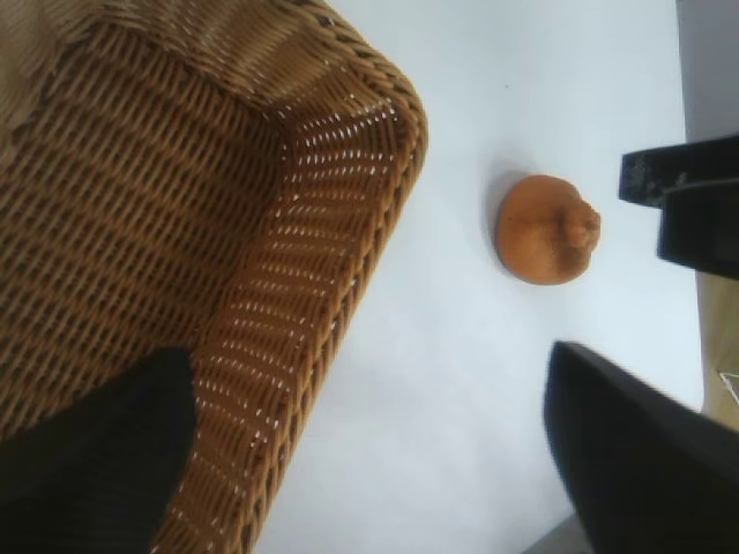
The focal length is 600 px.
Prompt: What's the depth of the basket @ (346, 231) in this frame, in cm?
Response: Looks like 29.9 centimetres.

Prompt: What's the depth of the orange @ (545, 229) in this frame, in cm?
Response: Looks like 44.1 centimetres.

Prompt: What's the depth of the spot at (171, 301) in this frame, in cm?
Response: Looks like 31.3 centimetres.

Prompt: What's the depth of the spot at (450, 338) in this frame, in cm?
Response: Looks like 44.7 centimetres.

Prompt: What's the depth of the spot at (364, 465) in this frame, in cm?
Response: Looks like 40.6 centimetres.

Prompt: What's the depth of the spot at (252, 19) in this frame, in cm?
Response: Looks like 27.4 centimetres.

